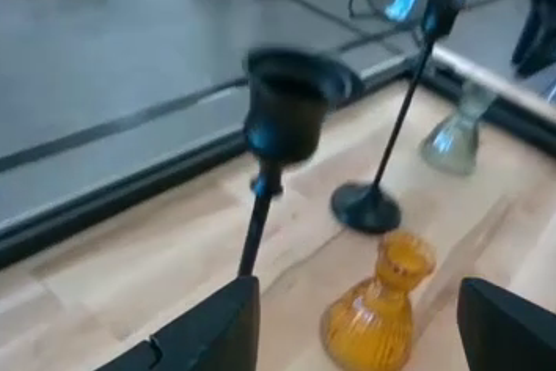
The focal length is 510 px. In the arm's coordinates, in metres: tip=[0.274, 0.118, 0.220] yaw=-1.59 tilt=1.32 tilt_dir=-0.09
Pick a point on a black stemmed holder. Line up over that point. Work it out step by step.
Black stemmed holder: at (278, 109)
Spot straight below the gripper: below the picture
Offset right in the picture ≈ -0.025 m
Offset up in the picture ≈ 0.055 m
Picture right, in the arm's axes = (cos(yaw), sin(yaw)) = (cos(-1.59), sin(-1.59)) = (-0.019, -1.000)
Picture up, in the arm's axes = (-sin(yaw), cos(yaw)) = (1.000, -0.019)
Move = offset right × picture right + offset up × picture up = -0.025 × (-0.019, -1.000) + 0.055 × (1.000, -0.019) = (0.055, 0.024) m
Goal = tip + move = (0.274, 0.118) + (0.055, 0.024) = (0.329, 0.142) m
Distance to move = √(0.055² + 0.024²) = 0.060 m
Already lined up (within 0.02 m)? 0.060 ≥ 0.02, so no
